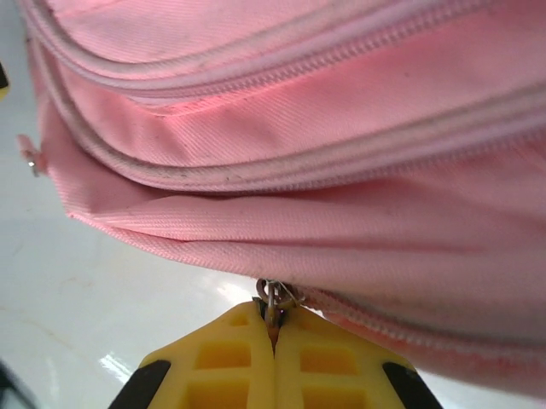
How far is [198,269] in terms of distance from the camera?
0.20m

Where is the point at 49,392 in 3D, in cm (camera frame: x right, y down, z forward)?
(-17.0, 14.4, 25.5)

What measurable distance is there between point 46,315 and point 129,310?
89 mm

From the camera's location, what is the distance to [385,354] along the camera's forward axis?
66mm

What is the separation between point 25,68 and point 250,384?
12.61 inches

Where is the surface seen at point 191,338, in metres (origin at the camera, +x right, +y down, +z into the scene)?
(-0.017, 0.029, 0.072)

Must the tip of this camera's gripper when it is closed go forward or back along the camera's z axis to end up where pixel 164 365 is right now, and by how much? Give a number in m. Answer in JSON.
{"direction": "back", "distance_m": 0.032}

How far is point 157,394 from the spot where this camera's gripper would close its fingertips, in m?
0.04

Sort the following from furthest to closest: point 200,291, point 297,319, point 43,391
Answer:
1. point 43,391
2. point 200,291
3. point 297,319

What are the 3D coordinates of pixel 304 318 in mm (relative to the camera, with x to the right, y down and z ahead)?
(8, 28, 81)

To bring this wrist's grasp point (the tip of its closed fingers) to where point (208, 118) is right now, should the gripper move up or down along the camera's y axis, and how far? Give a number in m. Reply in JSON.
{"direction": "up", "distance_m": 0.060}

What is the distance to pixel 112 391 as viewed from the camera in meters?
0.23

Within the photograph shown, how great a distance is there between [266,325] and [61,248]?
23.0cm

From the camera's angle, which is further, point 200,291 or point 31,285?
point 31,285

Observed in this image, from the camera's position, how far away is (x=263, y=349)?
0.07 metres

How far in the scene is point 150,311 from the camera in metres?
0.21

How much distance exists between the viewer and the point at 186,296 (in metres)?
0.20

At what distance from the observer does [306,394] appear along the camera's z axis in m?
0.06

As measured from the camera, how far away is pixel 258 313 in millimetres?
84

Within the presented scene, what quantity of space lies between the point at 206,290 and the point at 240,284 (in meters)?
0.02

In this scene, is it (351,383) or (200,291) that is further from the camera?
(200,291)

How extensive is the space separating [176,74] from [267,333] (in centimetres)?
7.6

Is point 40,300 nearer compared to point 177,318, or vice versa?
point 177,318

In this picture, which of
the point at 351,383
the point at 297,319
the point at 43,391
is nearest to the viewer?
the point at 351,383

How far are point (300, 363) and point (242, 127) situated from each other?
64mm

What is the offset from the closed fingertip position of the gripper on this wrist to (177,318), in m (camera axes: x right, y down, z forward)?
(-0.059, 0.036, 0.110)

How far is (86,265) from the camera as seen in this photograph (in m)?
0.24
